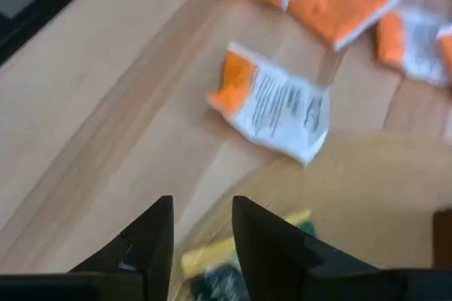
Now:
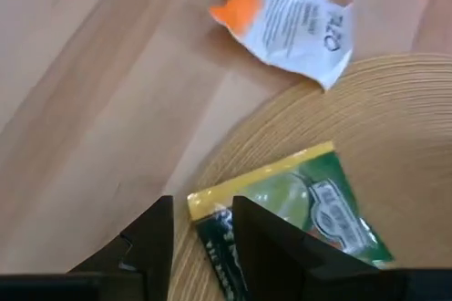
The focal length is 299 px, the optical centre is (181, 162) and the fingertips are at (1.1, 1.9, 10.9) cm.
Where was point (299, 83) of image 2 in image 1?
[282, 157]
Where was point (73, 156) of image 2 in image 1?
[88, 214]
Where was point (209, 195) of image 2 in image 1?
[201, 255]
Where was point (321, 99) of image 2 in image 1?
[301, 172]
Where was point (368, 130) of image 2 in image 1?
[342, 200]
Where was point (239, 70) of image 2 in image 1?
[231, 144]
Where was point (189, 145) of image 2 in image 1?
[186, 208]
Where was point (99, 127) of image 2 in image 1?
[111, 189]
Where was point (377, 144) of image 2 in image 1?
[350, 213]
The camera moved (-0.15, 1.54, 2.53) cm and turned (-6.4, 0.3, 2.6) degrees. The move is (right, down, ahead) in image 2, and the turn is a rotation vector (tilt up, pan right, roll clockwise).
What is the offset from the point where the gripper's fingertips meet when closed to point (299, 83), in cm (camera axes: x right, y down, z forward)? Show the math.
Same point in image 1: (282, 157)
Lens distortion: small
With the camera's turn undone = (282, 157) rotated by (6.4, -0.3, -2.6) degrees = (280, 119)
Parallax in y = 119 - 83 = 36 px
Pixels from centre = 119 - 162 = -43 px
Depth = (focal length · move down - pixels from centre · move ahead) / parallax = (299 · 1.54 - (-43) · 2.53) / 36 = (460.46 - (-108.79)) / 36 = 569.25 / 36 = 15.8 cm
Right of the camera = (x - centre x) · depth / focal length = (299 - 181) · 15.8 / 299 = 6.2 cm
Down from the camera = (y - centre y) · depth / focal length = (83 - 162) · 15.8 / 299 = -4.2 cm
Offset = (right, down, depth) - fingertips = (6.2, -4.2, 15.8) - (1.1, 1.9, 10.9) = (5.1, -6.1, 4.9) cm
If I closed now, would that point be between the fingertips? no
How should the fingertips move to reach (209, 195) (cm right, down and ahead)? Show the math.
Same point in image 1: (201, 255)
Lens distortion: small
With the camera's turn undone = (201, 255) rotated by (6.4, -0.3, -2.6) degrees = (202, 219)
Parallax in y = 219 - 195 = 24 px
Pixels from centre = 219 - 162 = 57 px
Depth = (focal length · move down - pixels from centre · move ahead) / parallax = (299 · 1.54 - 57 · 2.53) / 24 = (460.46 - 144.21) / 24 = 316.25 / 24 = 13.2 cm
Right of the camera = (x - centre x) · depth / focal length = (209 - 181) · 13.2 / 299 = 1.2 cm
Down from the camera = (y - centre y) · depth / focal length = (195 - 162) · 13.2 / 299 = 1.5 cm
Offset = (right, down, depth) - fingertips = (1.2, 1.5, 13.2) - (1.1, 1.9, 10.9) = (0.1, -0.4, 2.3) cm
If I closed now, would that point be between the fingertips? no
